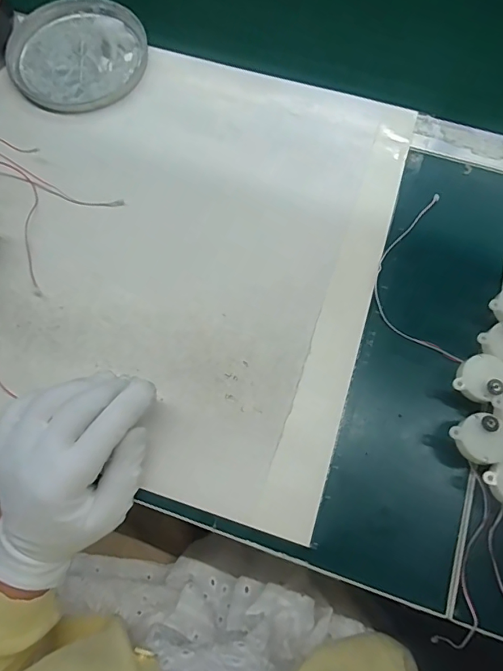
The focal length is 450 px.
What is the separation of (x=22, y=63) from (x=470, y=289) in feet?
1.499

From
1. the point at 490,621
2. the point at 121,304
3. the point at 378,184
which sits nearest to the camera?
the point at 490,621

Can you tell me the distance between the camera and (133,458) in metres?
0.293

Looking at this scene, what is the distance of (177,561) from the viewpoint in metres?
0.410

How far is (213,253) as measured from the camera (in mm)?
371

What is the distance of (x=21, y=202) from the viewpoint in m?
0.378

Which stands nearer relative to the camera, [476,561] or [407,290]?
[476,561]

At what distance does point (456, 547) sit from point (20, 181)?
438 millimetres

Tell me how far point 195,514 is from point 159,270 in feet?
0.615

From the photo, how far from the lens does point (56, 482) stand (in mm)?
271

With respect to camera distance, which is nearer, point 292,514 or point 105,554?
point 292,514

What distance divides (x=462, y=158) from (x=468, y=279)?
0.382 feet

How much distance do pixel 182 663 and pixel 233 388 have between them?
0.572ft

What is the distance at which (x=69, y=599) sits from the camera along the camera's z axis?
1.266 ft

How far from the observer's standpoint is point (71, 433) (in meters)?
0.281

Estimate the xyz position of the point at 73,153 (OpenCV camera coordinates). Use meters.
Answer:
(-0.158, -0.161, 0.397)

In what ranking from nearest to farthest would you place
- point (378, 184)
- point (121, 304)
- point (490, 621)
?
1. point (490, 621)
2. point (121, 304)
3. point (378, 184)

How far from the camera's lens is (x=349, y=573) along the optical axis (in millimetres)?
297

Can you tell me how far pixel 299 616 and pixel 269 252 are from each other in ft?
0.958

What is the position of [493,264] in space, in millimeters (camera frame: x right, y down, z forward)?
(195, -58, 373)

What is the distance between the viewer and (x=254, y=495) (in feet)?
1.012

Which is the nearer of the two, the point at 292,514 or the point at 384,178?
the point at 292,514

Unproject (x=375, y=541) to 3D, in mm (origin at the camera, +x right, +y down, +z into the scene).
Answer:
(82, 137, 303)
